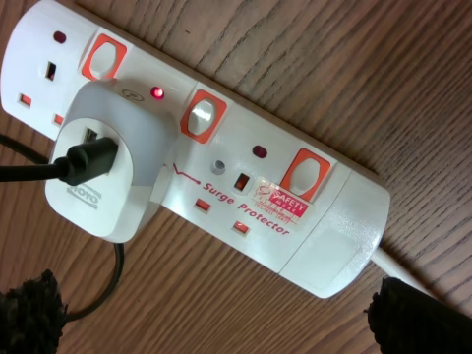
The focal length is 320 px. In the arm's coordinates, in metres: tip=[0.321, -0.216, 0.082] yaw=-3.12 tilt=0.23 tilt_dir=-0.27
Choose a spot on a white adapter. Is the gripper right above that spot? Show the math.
White adapter: pixel (107, 206)
Going straight down, the gripper lands at: (254, 203)
Offset right in the picture ≈ -0.056 m
Offset up in the picture ≈ 0.008 m
Picture right, in the arm's axes = (cos(yaw), sin(yaw)) = (cos(-3.12), sin(-3.12)) = (-1.000, -0.022)
Picture up, in the arm's axes = (-sin(yaw), cos(yaw)) = (0.022, -1.000)
Move = offset right × picture right + offset up × picture up = -0.056 × (-1.000, -0.022) + 0.008 × (0.022, -1.000) = (0.056, -0.007) m
Target = tip + move = (0.321, -0.216) + (0.056, -0.007) = (0.377, -0.223) m
Distance to move = √(0.056² + (-0.007)²) = 0.056 m
Lined up (within 0.02 m)? 0.056 ≥ 0.02, so no
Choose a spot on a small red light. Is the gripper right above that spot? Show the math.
Small red light: pixel (155, 91)
Going straight down, the gripper lands at: (254, 203)
Offset right in the picture ≈ -0.048 m
Offset up in the picture ≈ 0.050 m
Picture right, in the arm's axes = (cos(yaw), sin(yaw)) = (cos(-3.12), sin(-3.12)) = (-1.000, -0.022)
Picture up, in the arm's axes = (-sin(yaw), cos(yaw)) = (0.022, -1.000)
Move = offset right × picture right + offset up × picture up = -0.048 × (-1.000, -0.022) + 0.050 × (0.022, -1.000) = (0.049, -0.049) m
Target = tip + move = (0.321, -0.216) + (0.049, -0.049) = (0.370, -0.265) m
Distance to move = √(0.049² + (-0.049)²) = 0.069 m
Lined up (within 0.02 m)? 0.069 ≥ 0.02, so no
